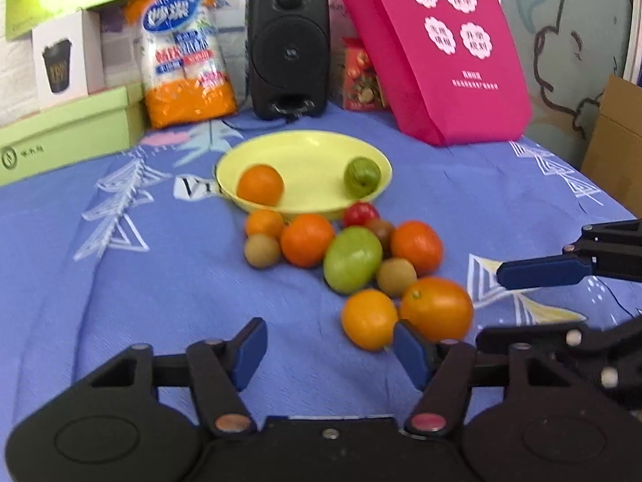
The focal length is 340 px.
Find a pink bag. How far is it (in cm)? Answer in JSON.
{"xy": [424, 10], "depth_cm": 43.3}
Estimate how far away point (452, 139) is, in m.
0.44
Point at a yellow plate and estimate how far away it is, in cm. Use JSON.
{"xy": [310, 160], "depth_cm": 38.2}
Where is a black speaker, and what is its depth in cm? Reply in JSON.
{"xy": [288, 12], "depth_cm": 40.1}
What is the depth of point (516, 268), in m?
0.18
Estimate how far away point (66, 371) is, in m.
0.14
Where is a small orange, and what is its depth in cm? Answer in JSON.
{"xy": [370, 317], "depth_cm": 17.6}
